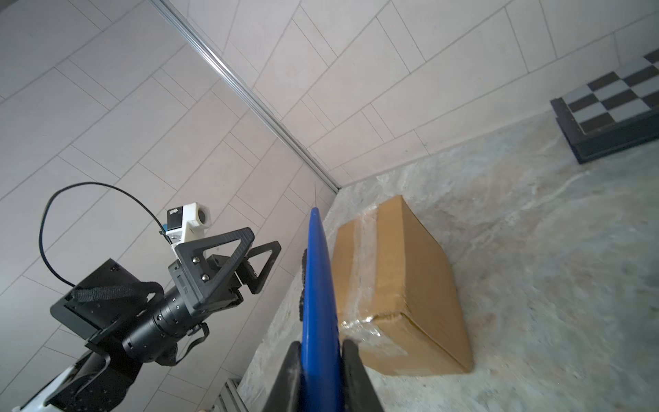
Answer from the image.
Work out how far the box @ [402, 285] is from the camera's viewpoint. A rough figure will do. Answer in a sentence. The box @ [402, 285] has a depth from the camera of 25 cm.
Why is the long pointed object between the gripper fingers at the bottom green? It isn't green; the long pointed object there is blue.
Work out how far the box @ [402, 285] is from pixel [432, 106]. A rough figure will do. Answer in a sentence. Taking depth into account, the box @ [402, 285] and pixel [432, 106] are 48 cm apart.
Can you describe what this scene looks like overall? The view is tilted, showing a marbled grey surface next to pale tiled walls. A taped brown carton sits behind a long blue object near the dark gripper fingers, and a black robot arm with a gripper reaches in from the left. Part of a checkered board shows on the right.
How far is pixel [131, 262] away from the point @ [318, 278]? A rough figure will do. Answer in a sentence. Taking depth into account, pixel [131, 262] and the point @ [318, 278] are 72 cm apart.
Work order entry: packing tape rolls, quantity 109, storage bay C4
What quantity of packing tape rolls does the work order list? The work order lists 109 rolls of packing tape.
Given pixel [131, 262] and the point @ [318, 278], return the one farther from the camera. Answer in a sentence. Comparing how far pixel [131, 262] and the point @ [318, 278] are from the camera, the farther is pixel [131, 262].
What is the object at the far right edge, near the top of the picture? It is part of a black and white checkered board with a dark raised edge, like a chessboard.
